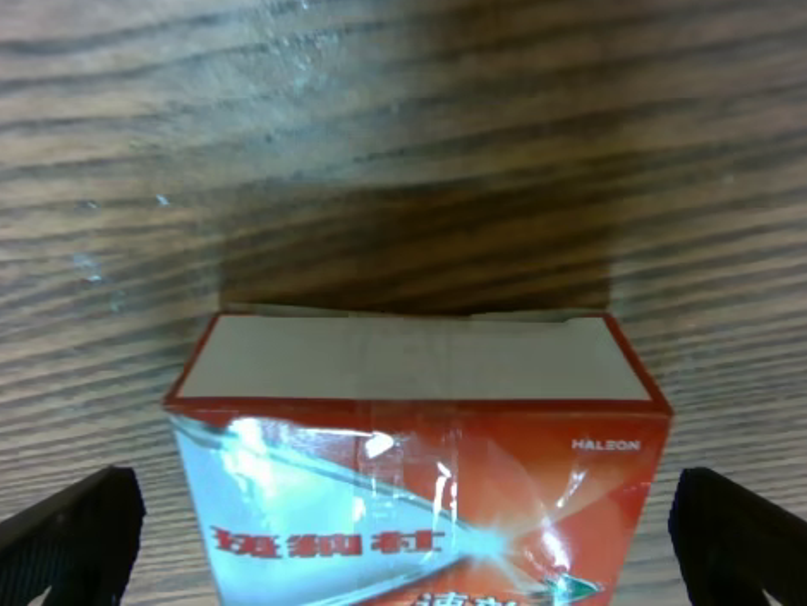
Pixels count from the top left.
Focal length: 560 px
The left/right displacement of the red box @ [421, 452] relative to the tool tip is 0.003 m right.
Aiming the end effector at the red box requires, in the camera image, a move up.
